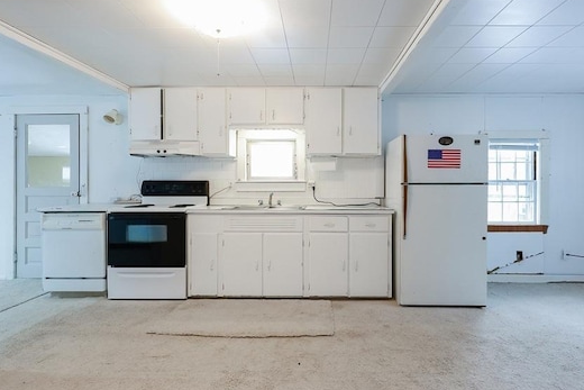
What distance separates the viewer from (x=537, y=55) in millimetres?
2669

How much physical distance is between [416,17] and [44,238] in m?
4.26

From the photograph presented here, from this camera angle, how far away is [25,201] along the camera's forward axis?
437cm

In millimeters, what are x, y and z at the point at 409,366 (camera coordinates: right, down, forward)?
(830, 1201, 2151)

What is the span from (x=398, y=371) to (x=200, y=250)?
2.30m

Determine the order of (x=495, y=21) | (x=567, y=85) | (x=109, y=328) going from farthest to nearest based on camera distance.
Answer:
(x=567, y=85), (x=109, y=328), (x=495, y=21)

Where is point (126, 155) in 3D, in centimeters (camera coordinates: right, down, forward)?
(-219, -53, 430)

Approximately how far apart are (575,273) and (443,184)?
253cm

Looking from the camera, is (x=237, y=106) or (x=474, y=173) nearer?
(x=474, y=173)

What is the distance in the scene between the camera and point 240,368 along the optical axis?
87.5 inches

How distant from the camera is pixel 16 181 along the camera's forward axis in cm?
437

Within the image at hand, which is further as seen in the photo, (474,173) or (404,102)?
(404,102)

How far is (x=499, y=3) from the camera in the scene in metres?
1.89

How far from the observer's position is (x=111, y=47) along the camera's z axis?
2.80 m

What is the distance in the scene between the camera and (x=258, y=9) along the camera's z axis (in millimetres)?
2075

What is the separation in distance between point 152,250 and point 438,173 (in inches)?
124

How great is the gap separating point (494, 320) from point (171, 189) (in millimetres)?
3843

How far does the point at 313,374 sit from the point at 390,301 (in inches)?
60.4

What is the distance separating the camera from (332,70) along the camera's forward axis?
3.13m

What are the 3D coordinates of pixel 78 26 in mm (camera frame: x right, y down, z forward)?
(-1615, -1286, 2440)

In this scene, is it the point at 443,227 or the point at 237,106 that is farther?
the point at 237,106

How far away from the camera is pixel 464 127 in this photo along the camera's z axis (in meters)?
3.89

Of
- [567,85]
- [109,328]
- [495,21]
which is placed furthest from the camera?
[567,85]
